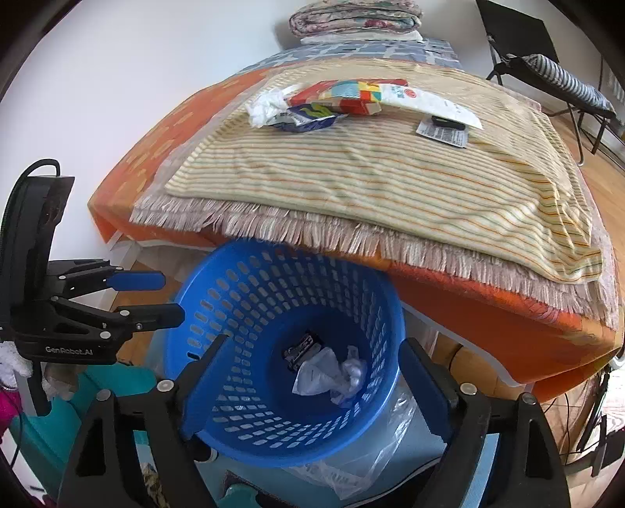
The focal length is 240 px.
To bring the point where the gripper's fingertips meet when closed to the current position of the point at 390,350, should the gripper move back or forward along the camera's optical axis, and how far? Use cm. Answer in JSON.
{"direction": "forward", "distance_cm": 5.7}

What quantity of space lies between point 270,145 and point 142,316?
0.750 ft

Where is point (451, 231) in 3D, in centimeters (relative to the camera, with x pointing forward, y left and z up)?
(15.8, -10.3, 3.1)

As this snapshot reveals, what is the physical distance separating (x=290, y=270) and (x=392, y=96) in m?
0.263

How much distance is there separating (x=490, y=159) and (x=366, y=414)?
0.275m

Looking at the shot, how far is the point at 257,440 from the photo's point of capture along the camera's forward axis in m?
0.199

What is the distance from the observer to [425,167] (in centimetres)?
19.3

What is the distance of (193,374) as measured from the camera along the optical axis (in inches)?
2.97

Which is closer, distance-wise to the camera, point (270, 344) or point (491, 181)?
point (491, 181)

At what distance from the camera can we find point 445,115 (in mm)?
202

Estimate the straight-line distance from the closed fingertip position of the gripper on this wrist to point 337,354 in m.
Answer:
0.303

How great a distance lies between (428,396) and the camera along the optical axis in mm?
73

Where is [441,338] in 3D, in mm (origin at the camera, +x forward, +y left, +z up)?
(404, -245, -128)

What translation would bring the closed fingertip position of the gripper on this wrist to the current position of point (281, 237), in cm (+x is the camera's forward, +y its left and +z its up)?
(6.4, 2.8, 6.4)

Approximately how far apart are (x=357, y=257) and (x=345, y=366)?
250 millimetres

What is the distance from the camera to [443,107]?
200mm

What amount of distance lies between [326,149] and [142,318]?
228 mm

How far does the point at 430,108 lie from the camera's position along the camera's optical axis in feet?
0.657

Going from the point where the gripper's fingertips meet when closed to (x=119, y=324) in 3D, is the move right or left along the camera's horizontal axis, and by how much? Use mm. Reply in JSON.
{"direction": "left", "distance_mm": 124}

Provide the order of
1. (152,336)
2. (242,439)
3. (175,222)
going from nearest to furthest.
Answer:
(242,439) → (175,222) → (152,336)

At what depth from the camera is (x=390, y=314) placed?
0.654ft

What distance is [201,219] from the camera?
0.743 feet

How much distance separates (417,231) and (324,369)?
300mm

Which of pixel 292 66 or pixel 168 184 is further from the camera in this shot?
pixel 292 66

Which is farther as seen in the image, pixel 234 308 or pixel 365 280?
pixel 234 308

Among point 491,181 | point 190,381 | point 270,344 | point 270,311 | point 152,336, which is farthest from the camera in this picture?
point 152,336

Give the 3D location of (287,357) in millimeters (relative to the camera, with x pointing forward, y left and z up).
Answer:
(435, 51, -163)
